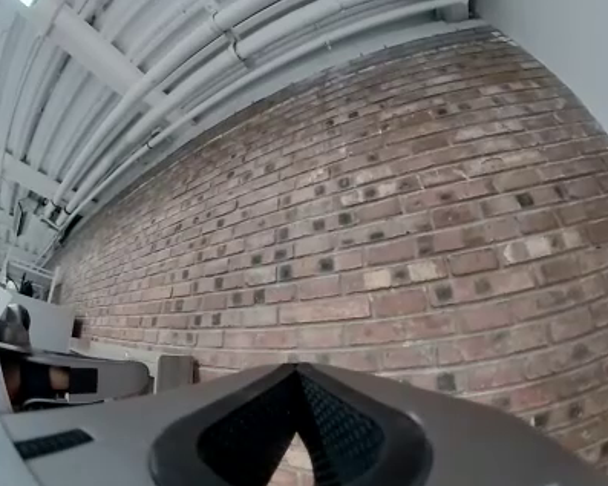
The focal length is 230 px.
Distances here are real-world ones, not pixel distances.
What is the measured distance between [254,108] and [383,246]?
101.0 cm

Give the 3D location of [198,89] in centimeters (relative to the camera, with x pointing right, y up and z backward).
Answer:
(-53.1, 78.6, -100.0)

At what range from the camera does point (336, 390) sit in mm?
78

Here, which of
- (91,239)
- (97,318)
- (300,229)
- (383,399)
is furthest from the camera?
(91,239)

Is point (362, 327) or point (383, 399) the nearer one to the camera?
point (383, 399)

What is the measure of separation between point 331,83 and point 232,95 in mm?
570

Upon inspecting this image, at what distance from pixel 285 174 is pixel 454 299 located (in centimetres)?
62.5

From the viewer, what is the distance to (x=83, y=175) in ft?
5.315

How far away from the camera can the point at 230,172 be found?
936 mm

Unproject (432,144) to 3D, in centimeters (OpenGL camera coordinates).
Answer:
(36.2, 27.6, -58.4)

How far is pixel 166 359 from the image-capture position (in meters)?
0.534

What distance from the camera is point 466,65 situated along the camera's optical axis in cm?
64.3

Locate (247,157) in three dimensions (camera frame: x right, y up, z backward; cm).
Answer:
(-23.6, 36.3, -93.1)

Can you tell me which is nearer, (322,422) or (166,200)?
(322,422)

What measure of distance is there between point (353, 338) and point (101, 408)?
0.493m

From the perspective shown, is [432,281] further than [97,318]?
No

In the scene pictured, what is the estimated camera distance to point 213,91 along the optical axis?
108.5 cm

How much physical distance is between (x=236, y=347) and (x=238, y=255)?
0.933 feet

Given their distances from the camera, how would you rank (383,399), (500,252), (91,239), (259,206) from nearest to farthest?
(383,399), (500,252), (259,206), (91,239)

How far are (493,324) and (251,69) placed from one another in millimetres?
1351

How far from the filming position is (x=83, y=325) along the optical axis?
1.131m

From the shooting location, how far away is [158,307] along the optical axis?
0.814 m

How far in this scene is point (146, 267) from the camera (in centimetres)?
96.4
